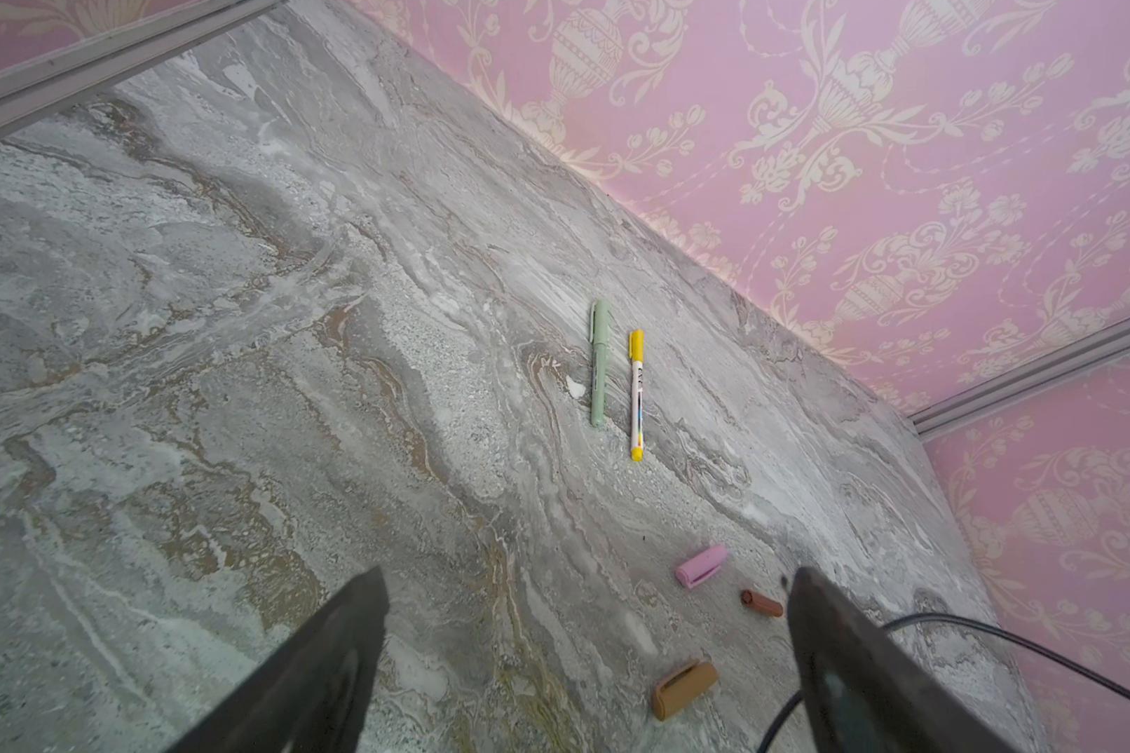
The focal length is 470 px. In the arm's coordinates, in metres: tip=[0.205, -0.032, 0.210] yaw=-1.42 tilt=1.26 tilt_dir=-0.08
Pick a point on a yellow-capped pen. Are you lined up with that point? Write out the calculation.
Yellow-capped pen: pixel (636, 336)
Going straight down, the gripper lands at: (321, 700)
Offset right in the picture ≈ 0.208 m
Offset up in the picture ≈ 0.294 m
Picture right, in the arm's axes = (cos(yaw), sin(yaw)) = (cos(-1.42), sin(-1.42)) = (0.150, -0.989)
Picture up, in the arm's axes = (-sin(yaw), cos(yaw)) = (0.989, 0.150)
Move = offset right * picture right + offset up * picture up = 0.208 * (0.150, -0.989) + 0.294 * (0.989, 0.150) = (0.322, -0.162) m
Goal = tip + move = (0.205, -0.032) + (0.322, -0.162) = (0.527, -0.194) m
Length of the move = sqrt(0.322^2 + (-0.162)^2) = 0.360 m
Lined up (within 0.02 m)? 0.360 >= 0.02, so no
